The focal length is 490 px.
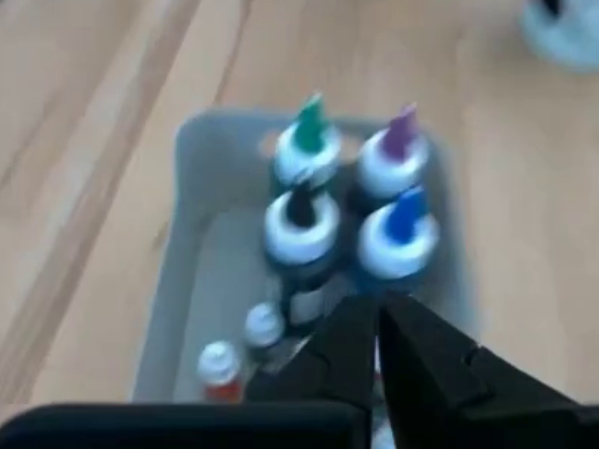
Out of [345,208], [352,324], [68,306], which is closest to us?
[352,324]

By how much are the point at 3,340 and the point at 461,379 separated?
269mm

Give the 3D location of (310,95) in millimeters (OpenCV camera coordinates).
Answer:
(9, -100, 375)

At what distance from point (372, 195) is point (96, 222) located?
18.1 cm

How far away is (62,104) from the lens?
1.178 ft

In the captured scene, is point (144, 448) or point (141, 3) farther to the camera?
point (141, 3)

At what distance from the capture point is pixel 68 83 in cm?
37.1

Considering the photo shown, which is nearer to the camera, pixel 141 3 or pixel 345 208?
pixel 345 208

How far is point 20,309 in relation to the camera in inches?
10.72

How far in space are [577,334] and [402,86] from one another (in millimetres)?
223

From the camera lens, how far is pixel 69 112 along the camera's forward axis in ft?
1.160

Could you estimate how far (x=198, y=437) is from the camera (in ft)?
0.120

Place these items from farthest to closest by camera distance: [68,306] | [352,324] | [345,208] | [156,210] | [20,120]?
[20,120] → [156,210] → [68,306] → [345,208] → [352,324]

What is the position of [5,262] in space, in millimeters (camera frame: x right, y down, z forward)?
(-169, 22, 287)

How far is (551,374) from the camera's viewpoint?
260 mm

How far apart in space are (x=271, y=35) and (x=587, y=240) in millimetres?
293

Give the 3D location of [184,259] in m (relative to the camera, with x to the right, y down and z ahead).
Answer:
(-0.064, 0.020, 0.277)

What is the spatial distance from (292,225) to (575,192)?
0.239m

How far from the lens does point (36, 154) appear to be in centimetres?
33.2

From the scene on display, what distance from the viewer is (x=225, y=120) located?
259 mm

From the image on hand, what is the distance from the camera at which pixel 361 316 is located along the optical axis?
0.286 feet

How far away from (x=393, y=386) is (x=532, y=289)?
237 millimetres

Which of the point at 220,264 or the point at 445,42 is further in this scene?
the point at 445,42
